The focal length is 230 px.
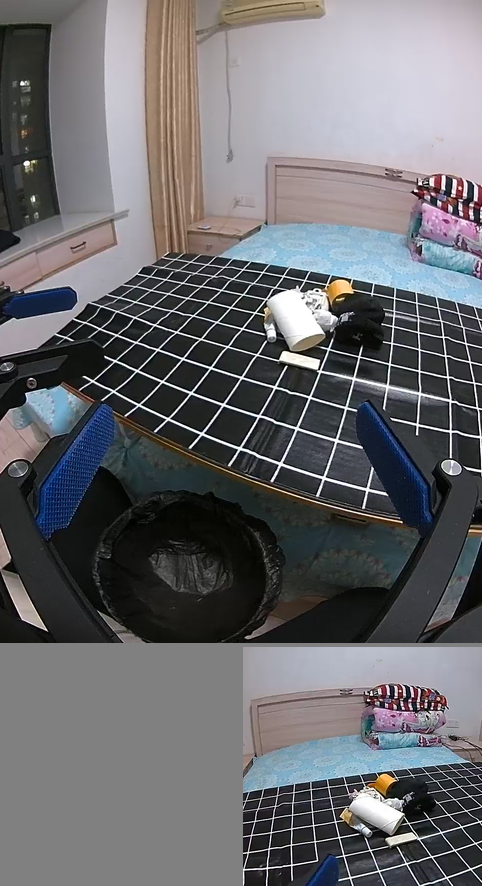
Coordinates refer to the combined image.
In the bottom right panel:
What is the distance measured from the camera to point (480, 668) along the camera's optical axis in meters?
2.149

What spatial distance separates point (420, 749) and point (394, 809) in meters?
1.436

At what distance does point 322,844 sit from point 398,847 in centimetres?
14.4

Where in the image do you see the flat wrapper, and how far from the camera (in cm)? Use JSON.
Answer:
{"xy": [401, 839], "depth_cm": 40.0}

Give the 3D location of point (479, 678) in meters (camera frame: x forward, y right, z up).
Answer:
(2.194, 1.239, 1.043)

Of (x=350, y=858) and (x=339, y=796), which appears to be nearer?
(x=350, y=858)

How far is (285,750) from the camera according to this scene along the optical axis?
78.68 inches

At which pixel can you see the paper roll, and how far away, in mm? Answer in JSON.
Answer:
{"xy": [379, 813], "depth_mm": 425}

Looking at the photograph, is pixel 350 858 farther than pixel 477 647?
No

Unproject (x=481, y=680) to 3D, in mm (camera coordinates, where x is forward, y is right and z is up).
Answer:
(2205, 1274, 1030)

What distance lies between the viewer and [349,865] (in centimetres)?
35.5

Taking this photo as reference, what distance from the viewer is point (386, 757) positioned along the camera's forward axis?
1628mm

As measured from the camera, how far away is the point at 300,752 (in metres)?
1.864

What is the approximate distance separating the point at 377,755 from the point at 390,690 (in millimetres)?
536

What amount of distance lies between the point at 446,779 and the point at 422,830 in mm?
252

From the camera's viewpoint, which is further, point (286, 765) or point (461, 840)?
point (286, 765)

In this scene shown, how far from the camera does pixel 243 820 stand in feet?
1.598

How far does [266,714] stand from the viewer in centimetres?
197.8

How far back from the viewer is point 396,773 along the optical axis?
2.194 feet
